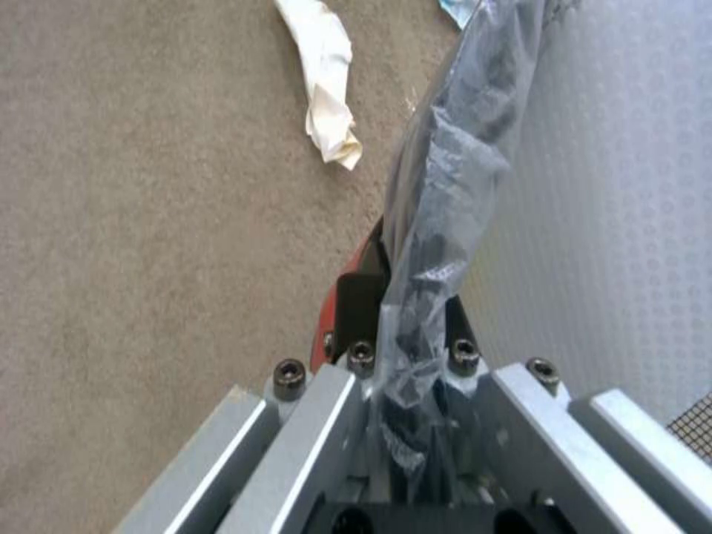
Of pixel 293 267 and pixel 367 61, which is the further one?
pixel 367 61

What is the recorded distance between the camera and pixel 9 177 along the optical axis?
0.389m

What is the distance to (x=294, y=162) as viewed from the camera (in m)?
0.471

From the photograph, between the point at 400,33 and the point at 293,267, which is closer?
the point at 293,267

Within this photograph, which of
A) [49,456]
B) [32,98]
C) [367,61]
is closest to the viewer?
[49,456]

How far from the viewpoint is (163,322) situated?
380mm

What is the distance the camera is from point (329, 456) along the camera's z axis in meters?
0.076

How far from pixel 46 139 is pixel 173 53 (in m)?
0.169

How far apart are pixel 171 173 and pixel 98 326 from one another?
0.152m

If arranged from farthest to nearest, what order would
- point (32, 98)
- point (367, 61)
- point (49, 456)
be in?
point (367, 61) > point (32, 98) > point (49, 456)

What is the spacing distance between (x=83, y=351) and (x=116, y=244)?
9.0 centimetres

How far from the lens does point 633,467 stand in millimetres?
71

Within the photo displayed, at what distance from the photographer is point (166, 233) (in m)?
0.407

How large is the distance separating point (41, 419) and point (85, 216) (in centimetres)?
16.1

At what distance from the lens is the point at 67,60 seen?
0.447 meters

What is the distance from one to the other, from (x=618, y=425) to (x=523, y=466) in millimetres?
21

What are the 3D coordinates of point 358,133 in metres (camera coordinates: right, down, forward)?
(0.002, -0.139, 0.506)

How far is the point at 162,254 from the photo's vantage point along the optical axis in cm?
40.0

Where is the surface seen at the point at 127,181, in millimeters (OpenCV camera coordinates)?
(-268, -74, 415)

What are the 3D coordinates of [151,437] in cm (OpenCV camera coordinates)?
(-20.2, 12.7, 35.1)

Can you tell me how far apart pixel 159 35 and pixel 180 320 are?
0.306 metres

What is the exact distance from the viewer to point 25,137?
406 mm

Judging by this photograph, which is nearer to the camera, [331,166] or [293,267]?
[293,267]
